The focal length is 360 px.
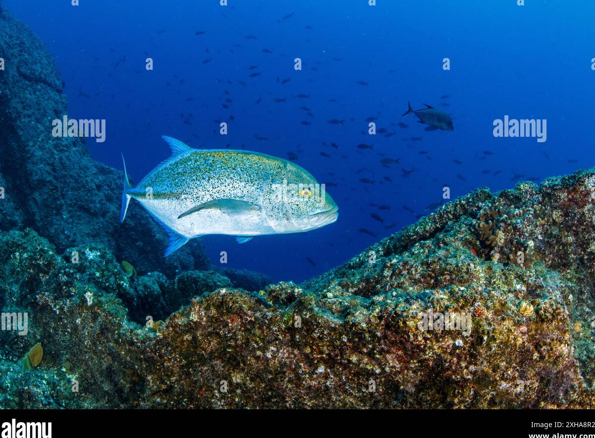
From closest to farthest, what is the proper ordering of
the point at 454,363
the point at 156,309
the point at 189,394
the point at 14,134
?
the point at 454,363 < the point at 189,394 < the point at 156,309 < the point at 14,134

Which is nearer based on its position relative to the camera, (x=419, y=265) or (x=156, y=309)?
(x=419, y=265)

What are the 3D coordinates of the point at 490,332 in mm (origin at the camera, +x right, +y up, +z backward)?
(1029, -606, -1912)

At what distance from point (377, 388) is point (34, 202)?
9.83 m

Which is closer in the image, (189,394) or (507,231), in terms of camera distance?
(189,394)

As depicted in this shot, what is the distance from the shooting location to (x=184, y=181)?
120 inches

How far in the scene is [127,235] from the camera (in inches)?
413

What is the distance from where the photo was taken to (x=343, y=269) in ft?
13.7

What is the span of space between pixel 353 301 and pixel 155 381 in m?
1.46

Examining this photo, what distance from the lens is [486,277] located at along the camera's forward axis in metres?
2.25

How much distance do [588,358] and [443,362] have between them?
1363 mm

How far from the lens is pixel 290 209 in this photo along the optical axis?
9.55 feet

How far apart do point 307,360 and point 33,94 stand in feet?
39.7

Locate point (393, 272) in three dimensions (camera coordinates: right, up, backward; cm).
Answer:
(72, -40, -266)

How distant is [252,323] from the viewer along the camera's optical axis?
2265mm

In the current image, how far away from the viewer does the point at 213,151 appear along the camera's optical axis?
10.1 feet

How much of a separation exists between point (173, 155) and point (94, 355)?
184 cm

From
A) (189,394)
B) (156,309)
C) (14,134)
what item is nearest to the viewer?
(189,394)

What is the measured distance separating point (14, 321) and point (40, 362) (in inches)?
30.9

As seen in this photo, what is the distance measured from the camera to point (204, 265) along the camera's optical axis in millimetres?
13687

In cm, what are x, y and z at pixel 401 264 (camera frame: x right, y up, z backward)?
(77, -34, -266)

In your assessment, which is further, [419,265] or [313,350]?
[419,265]

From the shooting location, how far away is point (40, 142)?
31.1 ft
